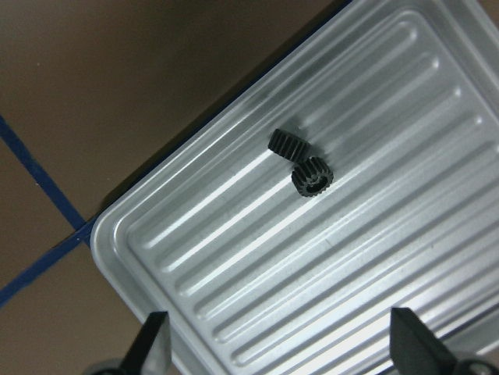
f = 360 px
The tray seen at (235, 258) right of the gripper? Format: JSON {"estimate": false}
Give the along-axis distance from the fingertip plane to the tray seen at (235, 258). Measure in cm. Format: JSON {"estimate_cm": 7.1}
